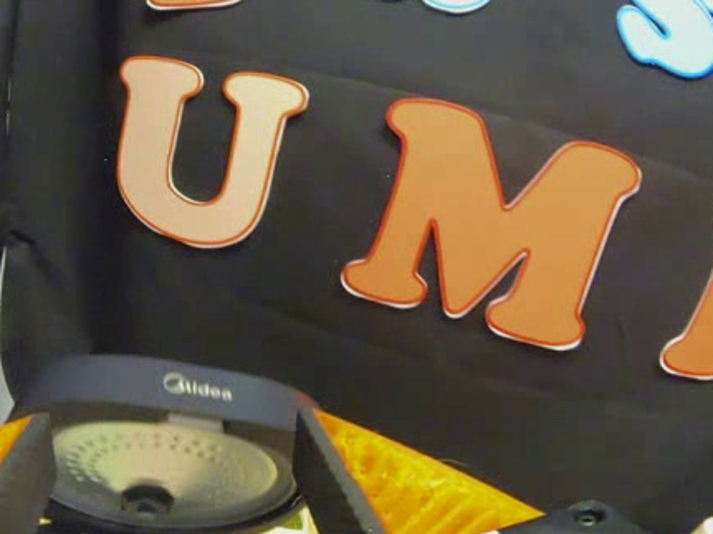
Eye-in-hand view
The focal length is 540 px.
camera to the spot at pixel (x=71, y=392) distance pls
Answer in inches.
9.4 inches.

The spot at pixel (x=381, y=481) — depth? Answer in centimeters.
That's 12.3 centimeters.

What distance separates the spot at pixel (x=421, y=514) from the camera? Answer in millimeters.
Roughly 108 millimeters from the viewpoint.

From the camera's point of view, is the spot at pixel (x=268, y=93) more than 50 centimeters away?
yes

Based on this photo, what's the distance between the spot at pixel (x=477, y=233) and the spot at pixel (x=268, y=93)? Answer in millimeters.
My estimate is 367 millimeters.

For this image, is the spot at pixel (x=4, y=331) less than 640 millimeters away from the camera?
no

